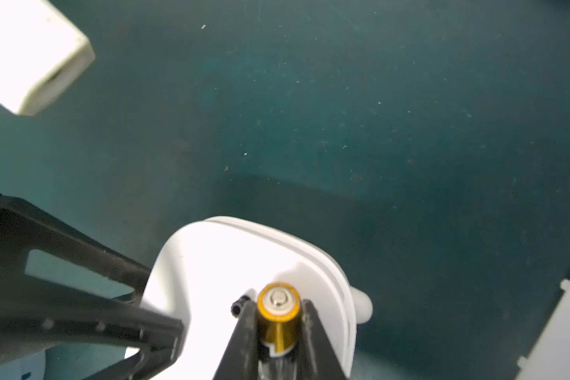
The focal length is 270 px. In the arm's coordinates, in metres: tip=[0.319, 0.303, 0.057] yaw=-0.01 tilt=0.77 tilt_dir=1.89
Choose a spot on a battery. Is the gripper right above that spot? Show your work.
Battery: at (279, 316)
Going straight down, the gripper lands at: (298, 297)
Error right in the picture ≈ 0.009 m, after correcting for the viewing angle (in raw pixels, the point is left of the landing spot)
Error up in the picture ≈ 0.006 m, after correcting for the viewing angle (in raw pixels, the point is below the landing spot)
Picture right, in the arm's axes = (cos(yaw), sin(yaw)) = (cos(-0.01), sin(-0.01)) = (1.000, -0.010)
Picture up, in the arm's axes = (-sin(yaw), cos(yaw)) = (0.010, 1.000)
Move = error right × picture right + error up × picture up = 0.009 × (1.000, -0.010) + 0.006 × (0.010, 1.000) = (0.009, 0.006) m
Goal = tip + move = (0.319, 0.303) + (0.009, 0.006) = (0.328, 0.309) m
Distance to move = √(0.009² + 0.006²) = 0.011 m
Lined up (within 0.02 m)? 0.011 < 0.02, so yes
